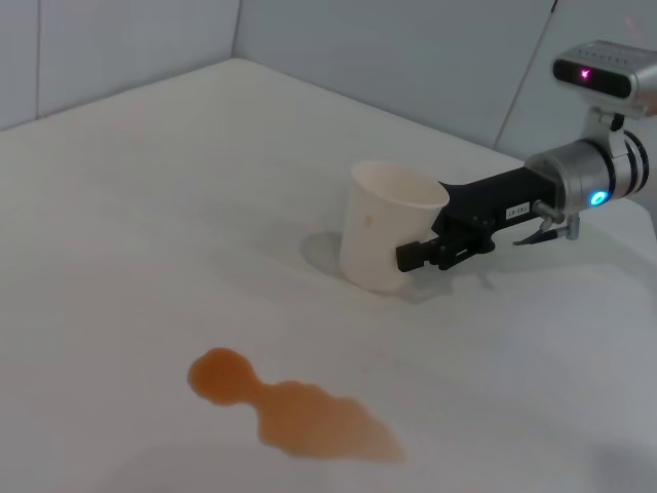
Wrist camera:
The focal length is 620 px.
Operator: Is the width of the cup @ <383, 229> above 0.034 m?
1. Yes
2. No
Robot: 1
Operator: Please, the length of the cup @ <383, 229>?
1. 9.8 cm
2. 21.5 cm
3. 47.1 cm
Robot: 1
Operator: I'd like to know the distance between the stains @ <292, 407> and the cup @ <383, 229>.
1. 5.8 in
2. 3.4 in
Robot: 1
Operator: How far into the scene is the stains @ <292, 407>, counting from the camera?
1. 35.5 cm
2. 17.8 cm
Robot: 1
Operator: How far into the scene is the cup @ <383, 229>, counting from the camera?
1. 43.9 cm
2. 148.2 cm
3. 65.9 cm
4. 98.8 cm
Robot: 1
